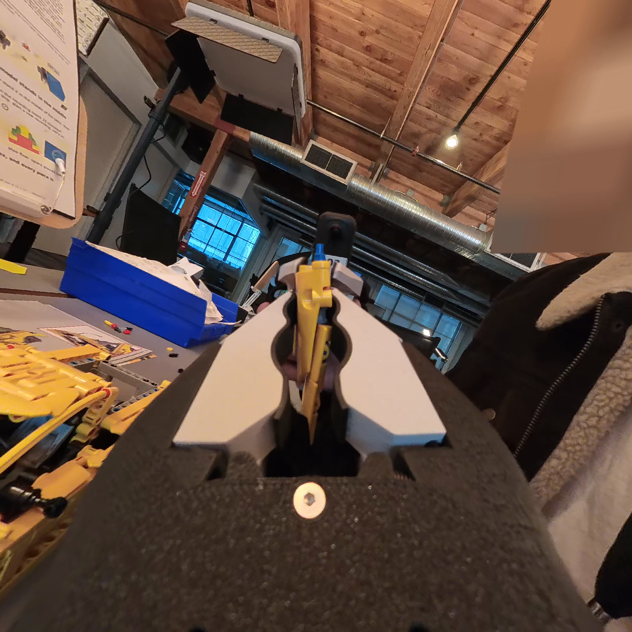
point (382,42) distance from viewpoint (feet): 8.1
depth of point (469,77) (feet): 8.0
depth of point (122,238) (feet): 3.8
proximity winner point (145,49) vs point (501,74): point (501,74)
